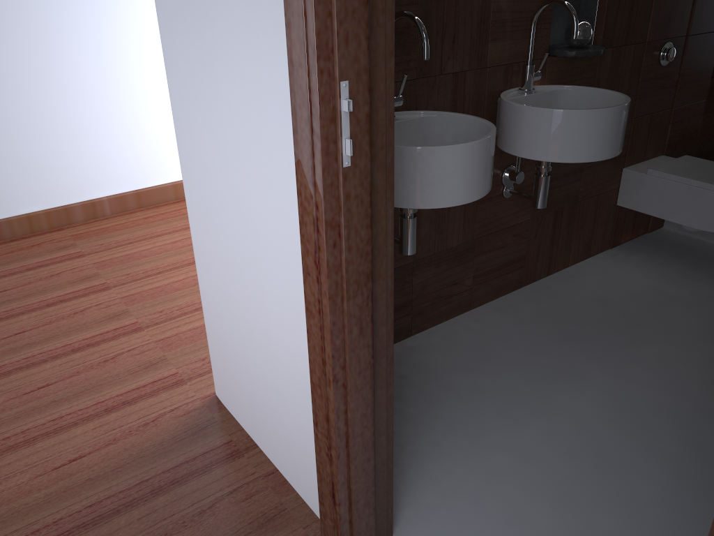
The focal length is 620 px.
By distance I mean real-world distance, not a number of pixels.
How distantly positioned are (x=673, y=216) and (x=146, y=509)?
7.75ft

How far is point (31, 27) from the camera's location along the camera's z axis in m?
3.04

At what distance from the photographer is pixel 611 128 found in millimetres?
1933

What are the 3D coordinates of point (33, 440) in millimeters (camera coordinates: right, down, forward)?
(-985, 524, 1885)

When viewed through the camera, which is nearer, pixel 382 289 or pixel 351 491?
pixel 382 289

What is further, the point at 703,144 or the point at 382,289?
the point at 703,144

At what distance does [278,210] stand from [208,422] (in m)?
0.94

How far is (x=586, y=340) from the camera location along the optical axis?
2306mm

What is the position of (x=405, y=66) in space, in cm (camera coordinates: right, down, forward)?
(15, -62, 189)

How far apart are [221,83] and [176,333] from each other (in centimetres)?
132

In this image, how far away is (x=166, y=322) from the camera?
8.16 ft

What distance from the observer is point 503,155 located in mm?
2302

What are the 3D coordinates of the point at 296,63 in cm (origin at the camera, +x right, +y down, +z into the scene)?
(-9, -32, 97)

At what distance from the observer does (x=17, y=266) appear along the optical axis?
2.99 metres

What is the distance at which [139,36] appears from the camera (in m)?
3.35

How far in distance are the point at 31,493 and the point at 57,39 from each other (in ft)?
7.72

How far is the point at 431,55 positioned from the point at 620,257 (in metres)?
1.55

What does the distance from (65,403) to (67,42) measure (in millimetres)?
2012

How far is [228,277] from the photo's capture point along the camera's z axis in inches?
64.7

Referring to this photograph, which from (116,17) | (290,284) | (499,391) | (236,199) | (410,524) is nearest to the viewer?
(290,284)

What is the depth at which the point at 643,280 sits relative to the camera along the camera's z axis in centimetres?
272

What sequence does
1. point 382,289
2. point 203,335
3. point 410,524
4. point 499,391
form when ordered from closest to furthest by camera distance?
point 382,289 < point 410,524 < point 499,391 < point 203,335

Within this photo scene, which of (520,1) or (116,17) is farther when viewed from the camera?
(116,17)
